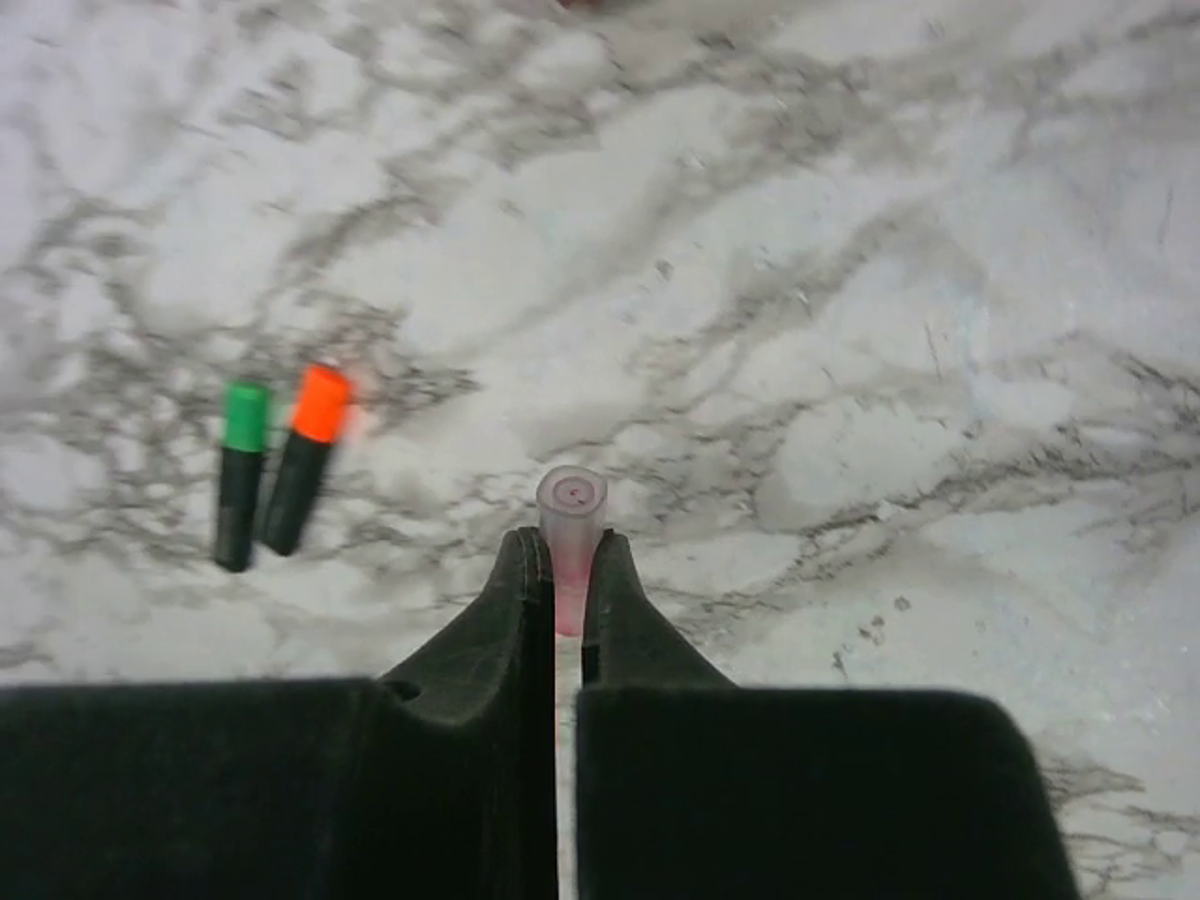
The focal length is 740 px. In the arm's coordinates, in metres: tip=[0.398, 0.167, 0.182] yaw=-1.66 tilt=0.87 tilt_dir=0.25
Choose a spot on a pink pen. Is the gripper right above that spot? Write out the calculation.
Pink pen: at (572, 495)
Where the gripper would land: (748, 475)
Error right in the picture: about 0.006 m (measured in the arm's xy plane; from this camera angle, the point appears left of the landing spot)
Error up in the picture: about 0.014 m (measured in the arm's xy plane; from this camera angle, the point appears below the landing spot)
Picture right, in the arm's axes = (cos(yaw), sin(yaw)) = (cos(-1.66), sin(-1.66)) = (-0.089, -0.996)
Picture up, in the arm's axes = (-sin(yaw), cos(yaw)) = (0.996, -0.089)
Move = error right * picture right + error up * picture up = 0.006 * (-0.089, -0.996) + 0.014 * (0.996, -0.089) = (0.013, -0.007) m
New position = tip + move = (0.398, 0.167) + (0.013, -0.007) = (0.411, 0.160) m
Length of the move = sqrt(0.013^2 + (-0.007)^2) = 0.015 m
Lined up (within 0.02 m)? 0.015 < 0.02, so yes
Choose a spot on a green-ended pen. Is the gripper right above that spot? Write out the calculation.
Green-ended pen: at (248, 402)
Where the gripper would land: (748, 475)
Error right in the picture: about -0.263 m
Error up in the picture: about 0.037 m
Picture right, in the arm's axes = (cos(yaw), sin(yaw)) = (cos(-1.66), sin(-1.66)) = (-0.089, -0.996)
Picture up, in the arm's axes = (-sin(yaw), cos(yaw)) = (0.996, -0.089)
Move = error right * picture right + error up * picture up = -0.263 * (-0.089, -0.996) + 0.037 * (0.996, -0.089) = (0.060, 0.259) m
New position = tip + move = (0.398, 0.167) + (0.060, 0.259) = (0.458, 0.426) m
Length of the move = sqrt(0.060^2 + 0.259^2) = 0.266 m
Lined up (within 0.02 m)? 0.266 >= 0.02, so no
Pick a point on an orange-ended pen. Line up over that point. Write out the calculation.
Orange-ended pen: at (319, 420)
Where the gripper would land: (748, 475)
Error right in the picture: about -0.214 m
Error up in the picture: about 0.026 m
Picture right, in the arm's axes = (cos(yaw), sin(yaw)) = (cos(-1.66), sin(-1.66)) = (-0.089, -0.996)
Picture up, in the arm's axes = (-sin(yaw), cos(yaw)) = (0.996, -0.089)
Move = error right * picture right + error up * picture up = -0.214 * (-0.089, -0.996) + 0.026 * (0.996, -0.089) = (0.045, 0.211) m
New position = tip + move = (0.398, 0.167) + (0.045, 0.211) = (0.443, 0.378) m
Length of the move = sqrt(0.045^2 + 0.211^2) = 0.216 m
Lined up before the move (within 0.02 m)? 0.216 >= 0.02, so no
